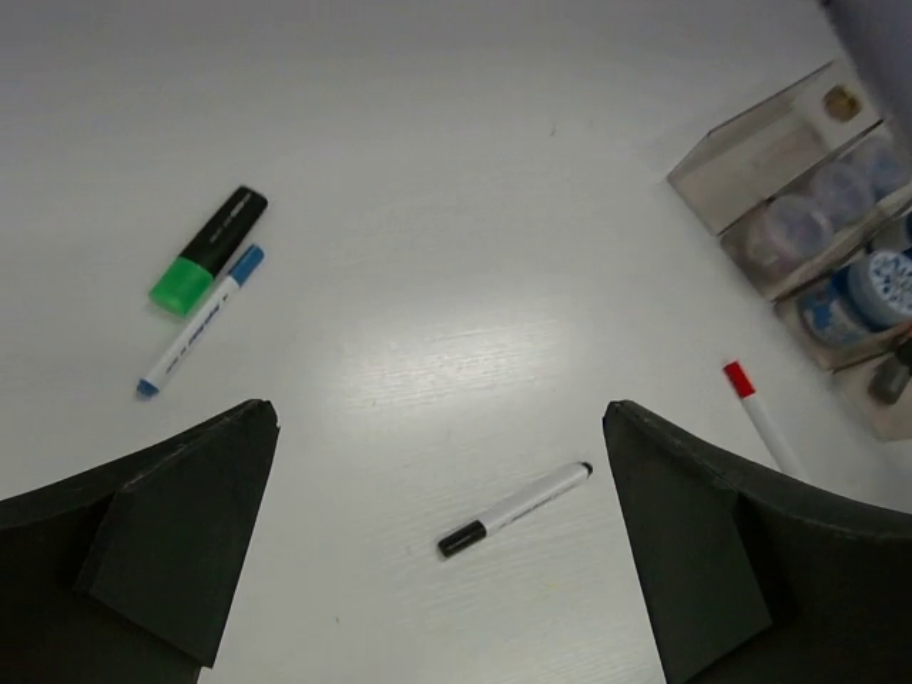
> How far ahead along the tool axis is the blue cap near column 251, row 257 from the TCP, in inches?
~8.2 inches
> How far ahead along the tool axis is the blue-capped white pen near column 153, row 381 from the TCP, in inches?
~4.6 inches
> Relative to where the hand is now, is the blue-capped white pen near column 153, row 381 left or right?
left
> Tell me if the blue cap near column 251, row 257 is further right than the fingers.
no
